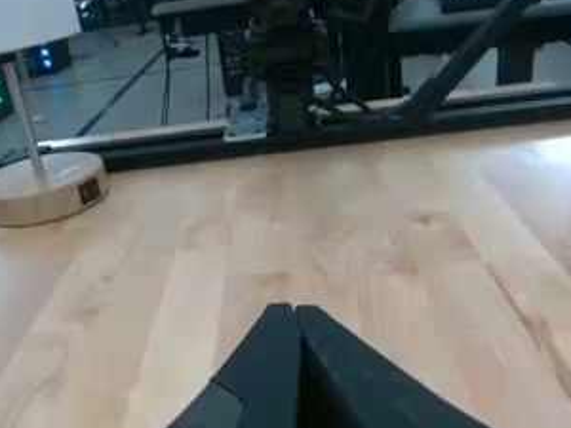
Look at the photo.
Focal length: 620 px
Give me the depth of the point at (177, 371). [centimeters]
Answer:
It's 37 cm away.
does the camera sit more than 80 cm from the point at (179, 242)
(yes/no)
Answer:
no
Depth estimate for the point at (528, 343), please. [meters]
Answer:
Roughly 0.36 m.
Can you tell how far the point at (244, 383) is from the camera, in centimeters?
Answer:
Maybe 7 cm.
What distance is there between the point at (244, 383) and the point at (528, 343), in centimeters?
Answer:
They're about 32 cm apart.
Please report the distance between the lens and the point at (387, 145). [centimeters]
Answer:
It's 71 cm away.
